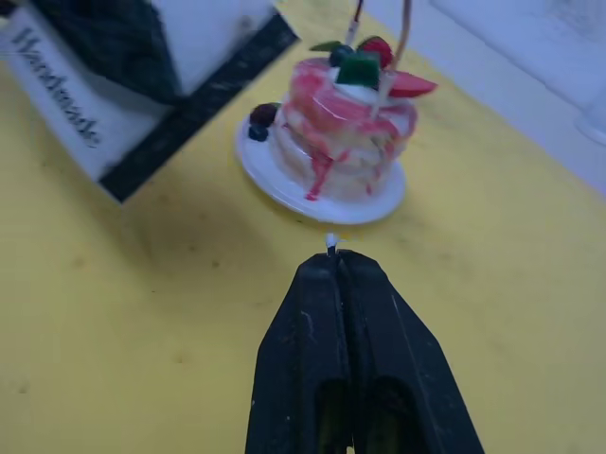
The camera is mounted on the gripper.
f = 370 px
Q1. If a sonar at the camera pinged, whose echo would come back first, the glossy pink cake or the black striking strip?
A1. The black striking strip.

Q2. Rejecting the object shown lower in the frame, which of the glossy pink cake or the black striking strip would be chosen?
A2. The black striking strip.

